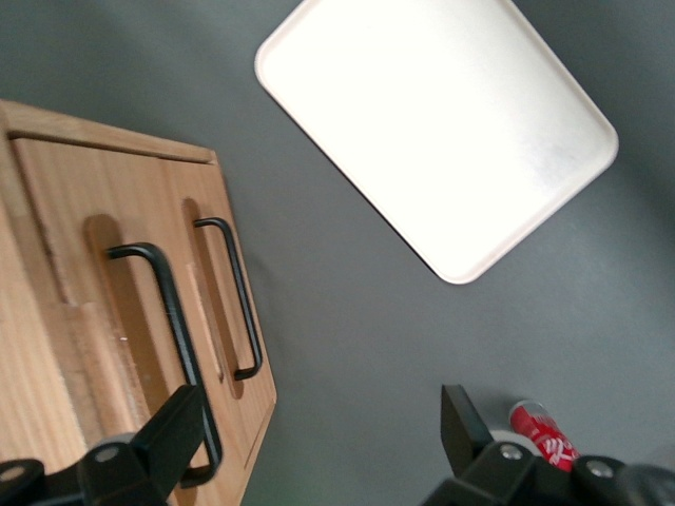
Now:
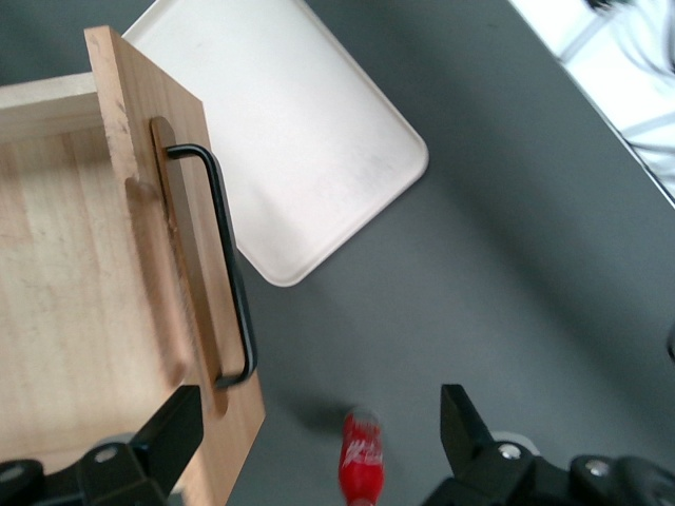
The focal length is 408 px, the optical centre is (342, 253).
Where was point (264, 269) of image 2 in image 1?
[437, 267]
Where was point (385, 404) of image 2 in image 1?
[555, 396]
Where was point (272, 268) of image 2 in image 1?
[446, 266]
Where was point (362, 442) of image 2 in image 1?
[561, 439]
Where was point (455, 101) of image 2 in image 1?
[648, 85]
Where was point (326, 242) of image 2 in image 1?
[503, 238]
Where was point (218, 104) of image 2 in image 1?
[392, 95]
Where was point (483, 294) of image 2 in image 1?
[663, 285]
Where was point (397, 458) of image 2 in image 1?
hidden
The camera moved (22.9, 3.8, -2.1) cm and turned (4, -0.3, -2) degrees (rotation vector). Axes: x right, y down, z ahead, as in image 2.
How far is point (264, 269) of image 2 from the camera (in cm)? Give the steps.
Match in image 1: (437, 267)
Lens distortion: small
Without the rotation = (437, 267) rotated by (-4, 0.3, 2) degrees = (439, 299)
Disparity in x = 439 − 264 = 175 px
Pixels from centre = 439 − 342 = 97 px
Depth = (focal length × move right − pixels from centre × move ahead) / disparity = (408 × 22.9 − 97 × (-2.1)) / 175 = (9343.2 − (-203.7)) / 175 = 9546.9 / 175 = 54.6 cm
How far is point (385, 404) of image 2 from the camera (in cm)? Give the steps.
Match in image 1: (555, 396)
Lens distortion: small
Without the rotation = (555, 396) rotated by (-4, 0.3, 2) degrees = (558, 437)
Disparity in x = 558 − 385 = 173 px
Pixels from centre = 558 − 342 = 216 px
Depth = (focal length × move right − pixels from centre × move ahead) / disparity = (408 × 22.9 − 216 × (-2.1)) / 173 = (9343.2 − (-453.6)) / 173 = 9796.8 / 173 = 56.6 cm
